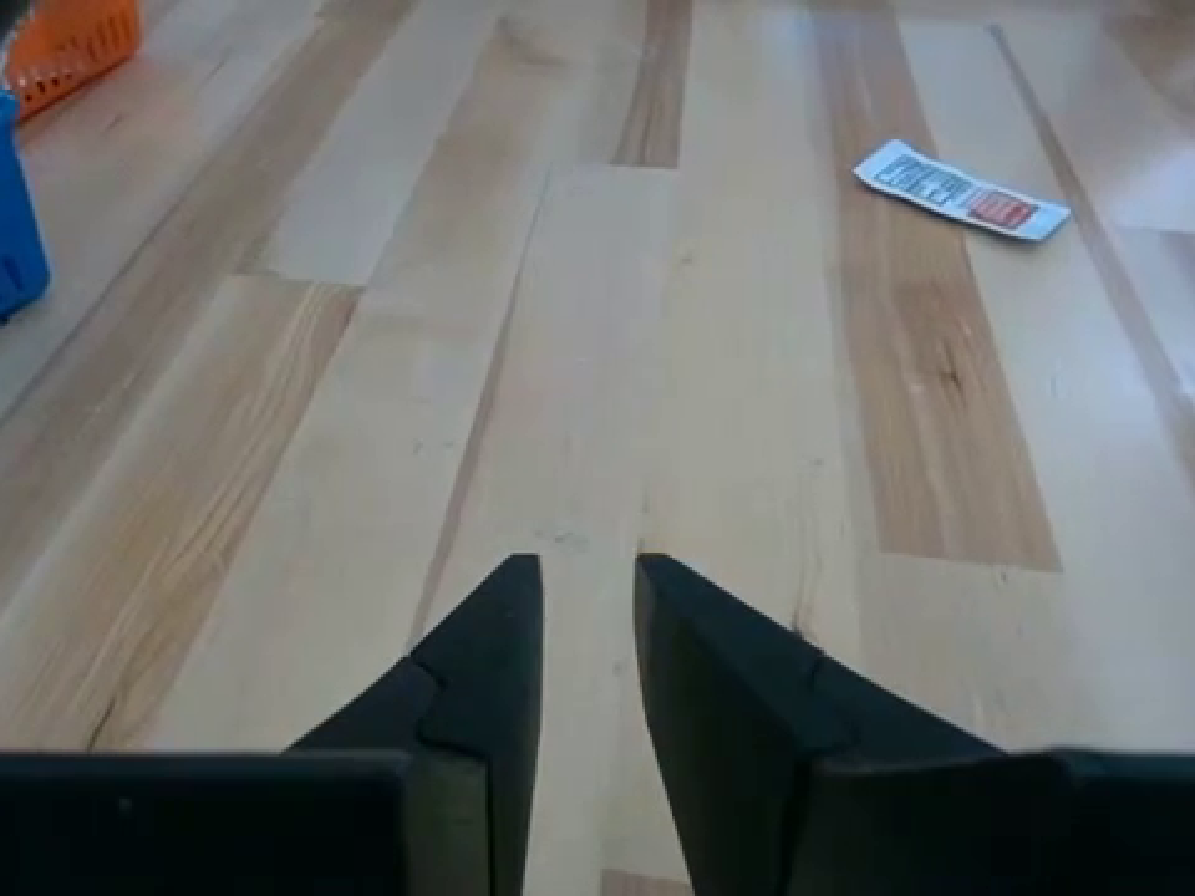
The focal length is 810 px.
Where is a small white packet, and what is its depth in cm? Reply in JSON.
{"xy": [897, 170], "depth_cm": 28.2}
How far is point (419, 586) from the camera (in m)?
0.178
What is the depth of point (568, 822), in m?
0.145
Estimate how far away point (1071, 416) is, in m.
0.206
